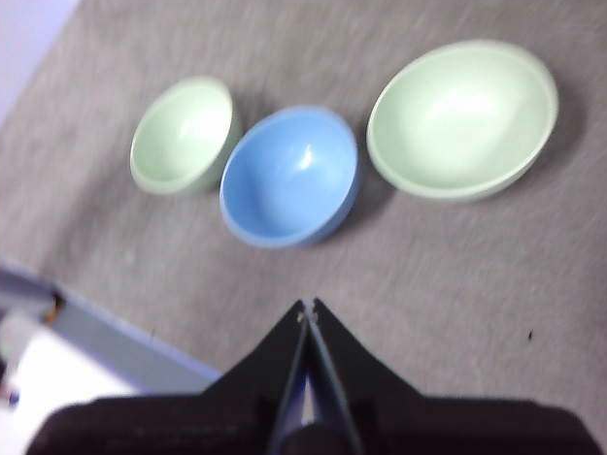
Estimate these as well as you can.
Which is nearer to the camera, would you say: the green bowl located at (462,118) or the surface at (219,433)?
surface at (219,433)
Estimate how far from the lens the surface at (511,180) is. Use inches.
11.9
How far would I have to move to get from the blue bowl located at (288,175) to the green bowl located at (462,118) in a straight line in inches?
7.0
